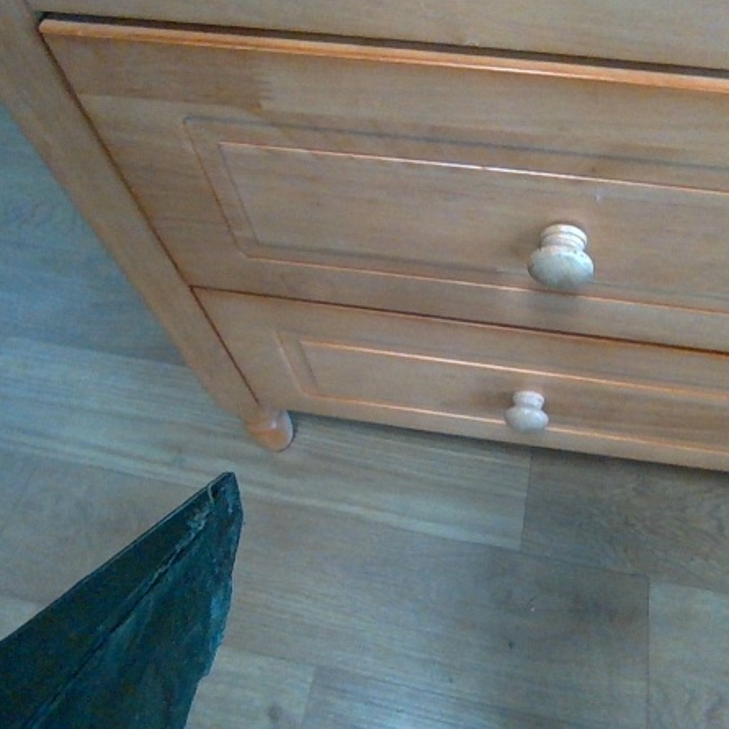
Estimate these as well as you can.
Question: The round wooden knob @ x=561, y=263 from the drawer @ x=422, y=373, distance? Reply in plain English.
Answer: Somewhere around 15.9 cm.

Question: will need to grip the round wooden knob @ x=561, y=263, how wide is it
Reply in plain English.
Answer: 2.1 cm

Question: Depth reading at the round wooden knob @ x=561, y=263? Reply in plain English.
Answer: Approximately 24.4 cm.

